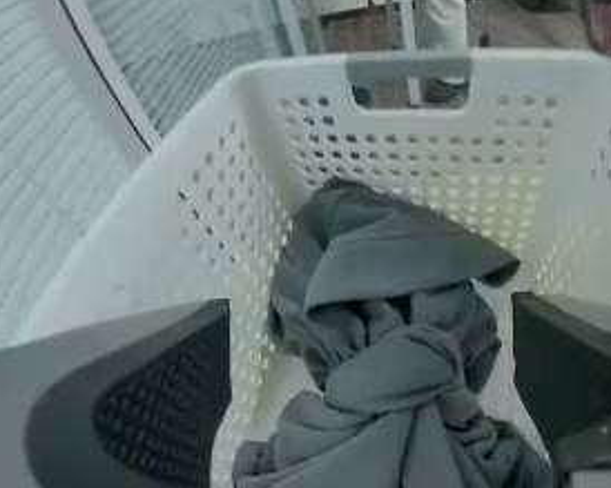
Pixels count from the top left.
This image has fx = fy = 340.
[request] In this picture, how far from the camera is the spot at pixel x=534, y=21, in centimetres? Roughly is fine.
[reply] 176 cm
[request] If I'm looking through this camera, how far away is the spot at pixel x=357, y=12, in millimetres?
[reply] 2286 mm
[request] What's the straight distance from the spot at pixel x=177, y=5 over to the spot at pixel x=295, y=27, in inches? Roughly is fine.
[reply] 34 in
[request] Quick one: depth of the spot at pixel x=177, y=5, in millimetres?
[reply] 557 mm
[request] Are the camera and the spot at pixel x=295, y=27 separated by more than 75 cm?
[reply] yep
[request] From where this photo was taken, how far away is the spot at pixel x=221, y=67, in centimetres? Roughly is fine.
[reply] 77 cm
